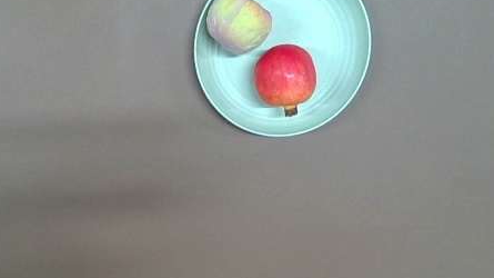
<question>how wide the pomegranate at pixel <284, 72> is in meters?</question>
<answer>Roughly 0.076 m.</answer>
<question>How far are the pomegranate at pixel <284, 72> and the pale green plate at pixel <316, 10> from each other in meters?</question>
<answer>Roughly 0.109 m.</answer>
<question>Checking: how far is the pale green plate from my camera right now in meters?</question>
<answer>Roughly 0.548 m.</answer>
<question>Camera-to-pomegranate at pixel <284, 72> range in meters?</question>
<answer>Roughly 0.509 m.</answer>
